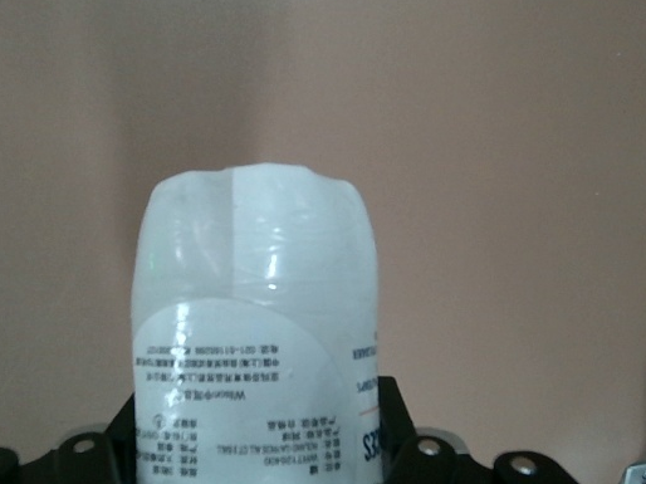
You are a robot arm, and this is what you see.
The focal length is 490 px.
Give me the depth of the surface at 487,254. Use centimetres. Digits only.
35.1
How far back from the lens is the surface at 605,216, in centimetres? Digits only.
36.1
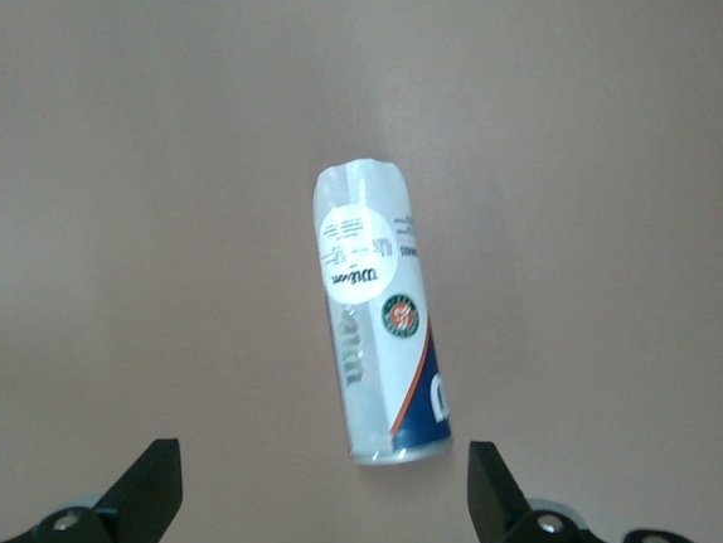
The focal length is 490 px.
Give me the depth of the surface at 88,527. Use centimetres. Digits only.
10.1
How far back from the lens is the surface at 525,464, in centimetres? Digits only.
37.6
